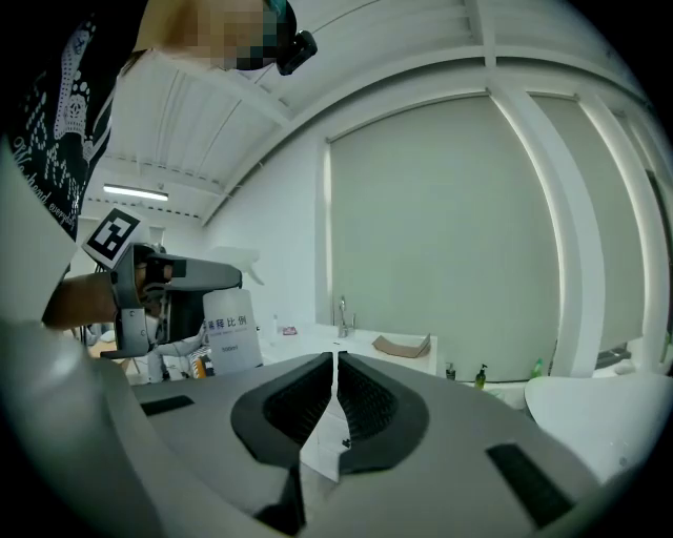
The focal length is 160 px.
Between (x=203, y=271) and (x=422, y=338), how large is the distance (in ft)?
2.943

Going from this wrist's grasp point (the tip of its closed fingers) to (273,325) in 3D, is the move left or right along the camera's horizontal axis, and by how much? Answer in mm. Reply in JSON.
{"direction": "left", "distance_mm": 424}

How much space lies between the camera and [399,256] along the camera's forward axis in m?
0.985

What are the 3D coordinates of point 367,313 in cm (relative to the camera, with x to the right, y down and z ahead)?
(21.0, 31.1, 108.7)

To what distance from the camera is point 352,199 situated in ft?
3.925

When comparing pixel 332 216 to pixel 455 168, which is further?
pixel 332 216

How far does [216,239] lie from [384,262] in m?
3.191

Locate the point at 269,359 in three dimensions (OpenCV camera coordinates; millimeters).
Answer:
(-280, 373, 574)

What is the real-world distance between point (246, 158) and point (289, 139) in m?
0.798

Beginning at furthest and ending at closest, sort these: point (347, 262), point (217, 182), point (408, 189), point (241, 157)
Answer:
point (217, 182) → point (241, 157) → point (347, 262) → point (408, 189)

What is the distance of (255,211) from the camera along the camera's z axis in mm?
1740

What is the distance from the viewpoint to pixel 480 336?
0.684 metres

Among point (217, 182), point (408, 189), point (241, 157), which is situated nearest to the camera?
point (408, 189)

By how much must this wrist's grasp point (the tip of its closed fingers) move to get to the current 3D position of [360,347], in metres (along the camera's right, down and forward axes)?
(0.121, 0.344, 0.652)

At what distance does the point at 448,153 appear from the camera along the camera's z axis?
2.606 ft

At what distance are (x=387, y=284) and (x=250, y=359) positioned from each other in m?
0.970

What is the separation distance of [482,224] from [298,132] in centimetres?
193.3

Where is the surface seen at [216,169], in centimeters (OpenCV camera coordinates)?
(-189.5, -156.0, 187.1)

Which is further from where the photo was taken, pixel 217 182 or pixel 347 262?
pixel 217 182

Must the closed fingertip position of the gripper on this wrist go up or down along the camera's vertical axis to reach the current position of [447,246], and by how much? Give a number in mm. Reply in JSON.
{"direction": "up", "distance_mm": 190}

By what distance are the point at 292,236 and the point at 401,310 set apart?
3.299ft

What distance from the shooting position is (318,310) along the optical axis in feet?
3.718

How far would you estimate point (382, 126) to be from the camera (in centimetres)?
106.0

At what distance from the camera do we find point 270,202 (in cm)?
154.8

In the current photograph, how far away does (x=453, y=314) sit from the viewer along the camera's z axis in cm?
78.4

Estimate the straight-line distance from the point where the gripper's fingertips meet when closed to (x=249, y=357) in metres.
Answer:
0.108
